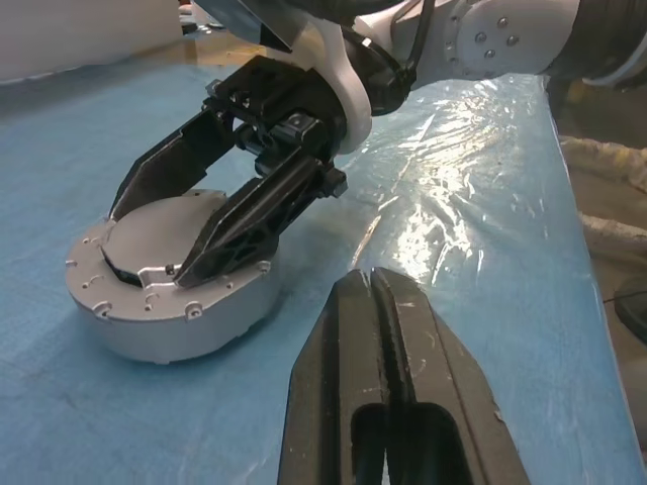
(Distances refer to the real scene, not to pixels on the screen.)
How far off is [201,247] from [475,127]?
369 mm

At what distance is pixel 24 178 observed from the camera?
0.319 m

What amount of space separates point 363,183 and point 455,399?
0.264 m

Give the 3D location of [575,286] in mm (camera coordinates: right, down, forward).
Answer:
(137, 21, 217)

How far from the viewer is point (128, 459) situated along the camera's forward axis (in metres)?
0.139

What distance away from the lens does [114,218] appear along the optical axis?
0.609ft

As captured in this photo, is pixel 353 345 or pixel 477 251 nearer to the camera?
pixel 353 345

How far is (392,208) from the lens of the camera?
284mm

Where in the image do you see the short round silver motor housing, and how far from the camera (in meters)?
[167, 304], 0.149 meters

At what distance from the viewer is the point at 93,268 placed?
0.164 meters

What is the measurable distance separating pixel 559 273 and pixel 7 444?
0.268m

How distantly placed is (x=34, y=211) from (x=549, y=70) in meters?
0.344

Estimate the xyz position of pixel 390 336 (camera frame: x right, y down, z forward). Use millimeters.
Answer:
(12, 16, 73)

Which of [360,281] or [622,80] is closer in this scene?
[360,281]

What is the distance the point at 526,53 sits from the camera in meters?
0.211

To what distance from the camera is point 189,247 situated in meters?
0.161

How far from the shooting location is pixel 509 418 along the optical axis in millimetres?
154

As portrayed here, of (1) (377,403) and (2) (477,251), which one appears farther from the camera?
(2) (477,251)
